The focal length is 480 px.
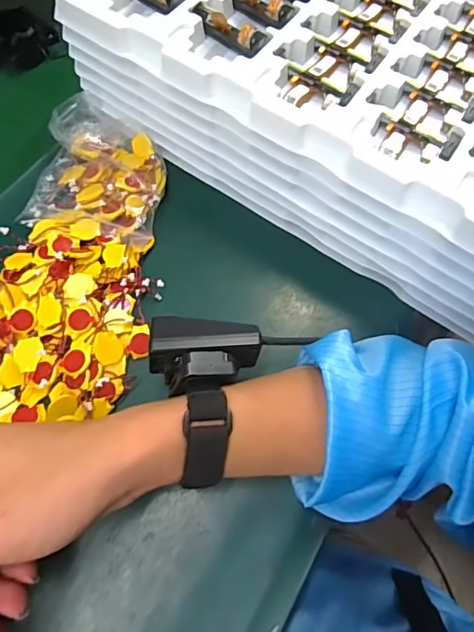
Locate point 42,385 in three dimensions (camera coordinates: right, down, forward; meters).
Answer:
(-0.134, 0.043, 0.358)

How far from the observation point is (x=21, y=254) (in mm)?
397

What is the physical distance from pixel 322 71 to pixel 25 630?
1.327 ft

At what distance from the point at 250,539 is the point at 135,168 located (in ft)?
0.98

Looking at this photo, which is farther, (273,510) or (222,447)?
(273,510)

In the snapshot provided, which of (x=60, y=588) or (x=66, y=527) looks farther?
(x=60, y=588)

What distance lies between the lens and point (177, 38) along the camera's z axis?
321 millimetres

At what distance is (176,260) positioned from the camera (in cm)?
40.5

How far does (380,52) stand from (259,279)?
0.20 metres

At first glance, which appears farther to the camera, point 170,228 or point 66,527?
point 170,228

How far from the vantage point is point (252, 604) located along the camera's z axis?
328 mm

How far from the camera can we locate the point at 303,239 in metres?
0.40

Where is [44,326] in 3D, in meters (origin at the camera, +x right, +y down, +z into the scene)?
(-0.141, 0.003, 0.370)

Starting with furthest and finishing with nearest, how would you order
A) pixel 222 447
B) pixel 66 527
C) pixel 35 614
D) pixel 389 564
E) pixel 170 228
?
pixel 389 564 → pixel 170 228 → pixel 35 614 → pixel 222 447 → pixel 66 527

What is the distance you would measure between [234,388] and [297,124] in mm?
171

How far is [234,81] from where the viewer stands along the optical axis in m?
0.30

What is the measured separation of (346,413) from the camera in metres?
0.28

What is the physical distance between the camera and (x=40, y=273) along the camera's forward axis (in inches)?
15.05

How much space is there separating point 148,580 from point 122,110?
35.6 cm

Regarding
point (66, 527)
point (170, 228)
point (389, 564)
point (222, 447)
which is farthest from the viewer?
point (389, 564)

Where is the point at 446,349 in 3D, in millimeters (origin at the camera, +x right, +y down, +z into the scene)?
(139, 19, 310)

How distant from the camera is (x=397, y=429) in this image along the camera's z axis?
0.941 ft
